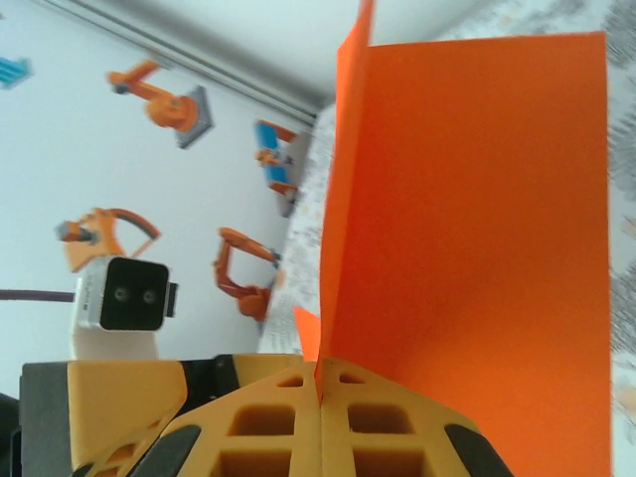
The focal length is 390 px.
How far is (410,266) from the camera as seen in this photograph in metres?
0.133

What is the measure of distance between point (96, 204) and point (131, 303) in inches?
20.10

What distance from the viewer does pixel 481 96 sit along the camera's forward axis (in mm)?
134

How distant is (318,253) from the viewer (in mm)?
603

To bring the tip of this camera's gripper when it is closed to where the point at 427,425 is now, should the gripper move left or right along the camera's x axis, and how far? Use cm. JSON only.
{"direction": "right", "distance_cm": 1.7}

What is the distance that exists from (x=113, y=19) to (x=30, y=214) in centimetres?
34.9

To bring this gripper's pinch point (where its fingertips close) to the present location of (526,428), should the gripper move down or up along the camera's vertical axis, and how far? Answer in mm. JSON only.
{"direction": "down", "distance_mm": 29}

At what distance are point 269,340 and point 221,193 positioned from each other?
0.293m

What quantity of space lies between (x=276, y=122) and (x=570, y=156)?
0.730 m

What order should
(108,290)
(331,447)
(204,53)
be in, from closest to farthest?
(331,447) < (108,290) < (204,53)

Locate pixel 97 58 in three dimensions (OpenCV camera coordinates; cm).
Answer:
(-37.4, -30.4, 65.7)

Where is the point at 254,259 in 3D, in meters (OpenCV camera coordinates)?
(-0.127, 0.044, 0.779)

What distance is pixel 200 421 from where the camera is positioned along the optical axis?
0.065 m

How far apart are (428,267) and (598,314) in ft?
0.189

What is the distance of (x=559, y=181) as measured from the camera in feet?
0.432

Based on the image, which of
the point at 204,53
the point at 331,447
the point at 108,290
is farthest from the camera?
the point at 204,53

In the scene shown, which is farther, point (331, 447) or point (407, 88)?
point (407, 88)

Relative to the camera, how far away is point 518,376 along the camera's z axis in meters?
0.129

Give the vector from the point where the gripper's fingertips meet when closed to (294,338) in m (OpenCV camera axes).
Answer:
(-0.037, 0.119, 0.501)

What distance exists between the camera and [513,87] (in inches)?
5.26

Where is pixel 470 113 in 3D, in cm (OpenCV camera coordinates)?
(5.2, -4.3, 13.5)

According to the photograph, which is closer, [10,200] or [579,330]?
[579,330]

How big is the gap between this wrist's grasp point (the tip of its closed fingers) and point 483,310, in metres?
0.067

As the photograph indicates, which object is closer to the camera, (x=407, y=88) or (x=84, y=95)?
(x=407, y=88)

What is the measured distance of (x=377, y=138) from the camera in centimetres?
13.6

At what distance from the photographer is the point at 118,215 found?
2.195ft

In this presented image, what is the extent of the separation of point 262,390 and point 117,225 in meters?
0.681
